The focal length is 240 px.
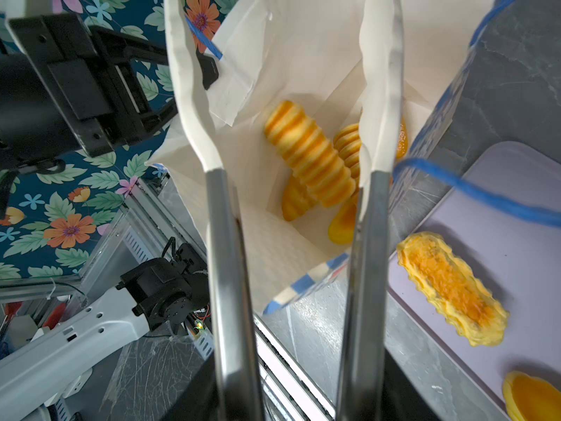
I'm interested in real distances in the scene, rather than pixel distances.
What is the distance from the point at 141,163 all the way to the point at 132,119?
0.493 m

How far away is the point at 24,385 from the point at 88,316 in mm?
67

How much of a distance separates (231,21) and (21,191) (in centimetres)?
52.8

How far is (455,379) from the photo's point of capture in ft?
0.992

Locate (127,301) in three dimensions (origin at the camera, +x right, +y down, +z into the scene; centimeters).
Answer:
(-19.8, 11.1, 32.8)

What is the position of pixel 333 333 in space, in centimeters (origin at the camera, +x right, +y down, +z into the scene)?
(8.6, 18.2, 37.5)

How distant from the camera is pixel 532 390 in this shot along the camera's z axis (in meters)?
0.240

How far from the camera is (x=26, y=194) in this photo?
478 millimetres

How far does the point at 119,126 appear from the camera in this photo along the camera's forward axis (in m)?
0.162

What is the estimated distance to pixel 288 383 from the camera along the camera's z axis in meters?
0.390

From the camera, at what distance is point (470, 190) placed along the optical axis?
0.315m

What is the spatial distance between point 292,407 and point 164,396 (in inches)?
10.27

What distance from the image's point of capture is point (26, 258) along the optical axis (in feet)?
1.776

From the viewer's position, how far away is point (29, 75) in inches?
5.30

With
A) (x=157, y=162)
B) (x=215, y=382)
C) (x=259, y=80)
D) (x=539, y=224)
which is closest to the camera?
(x=215, y=382)

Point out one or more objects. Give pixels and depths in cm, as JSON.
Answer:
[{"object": "ridged loaf", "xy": [310, 153], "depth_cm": 25.9}]

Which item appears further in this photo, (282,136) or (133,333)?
(133,333)

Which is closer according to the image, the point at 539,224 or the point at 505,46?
the point at 539,224
